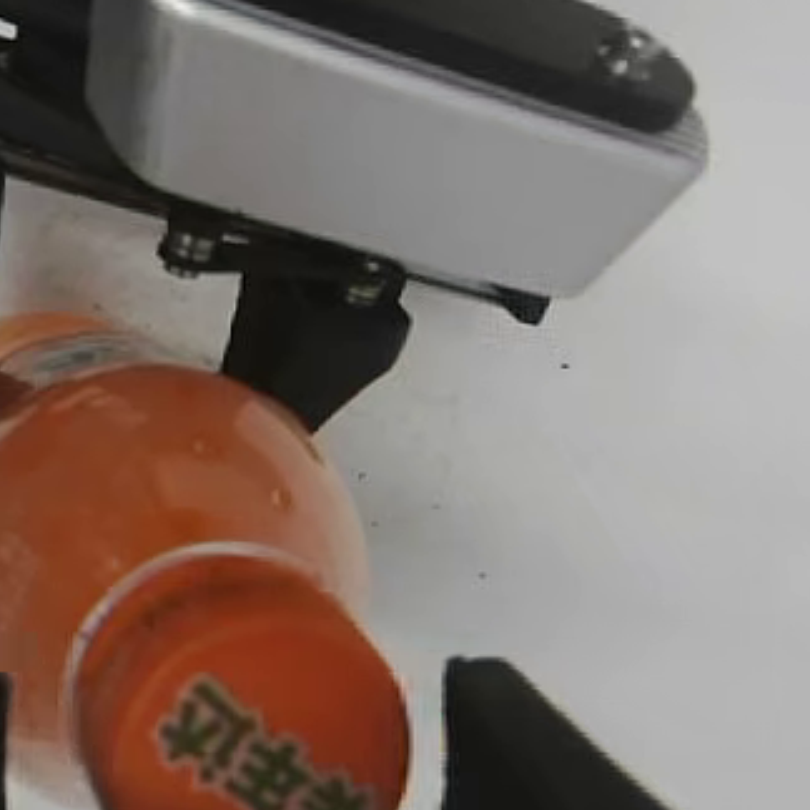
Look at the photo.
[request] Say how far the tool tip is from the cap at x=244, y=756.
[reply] 0.6 in
